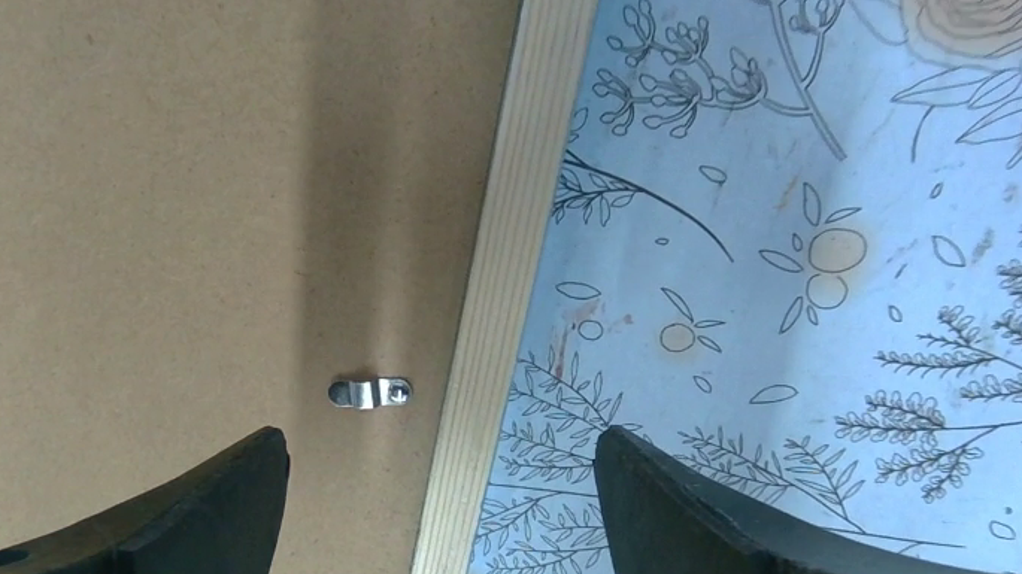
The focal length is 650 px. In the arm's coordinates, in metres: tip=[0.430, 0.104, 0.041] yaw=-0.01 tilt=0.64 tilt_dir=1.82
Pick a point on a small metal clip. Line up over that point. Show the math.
Small metal clip: pixel (387, 391)
Spot straight below the gripper: (454, 414)
Error right in the image: about -0.019 m
Error up in the image: about 0.003 m
Image right, in the arm's axes = (cos(yaw), sin(yaw)) = (cos(-0.01), sin(-0.01)) = (1.000, -0.010)
Image up, in the arm's axes = (-sin(yaw), cos(yaw)) = (0.010, 1.000)
Move = error right * image right + error up * image up = -0.019 * (1.000, -0.010) + 0.003 * (0.010, 1.000) = (-0.019, 0.003) m
Target = tip + move = (0.430, 0.104) + (-0.019, 0.003) = (0.411, 0.107) m
Distance to move = sqrt((-0.019)^2 + 0.003^2) = 0.019 m
Already lined up (within 0.02 m)? 0.019 < 0.02, so yes
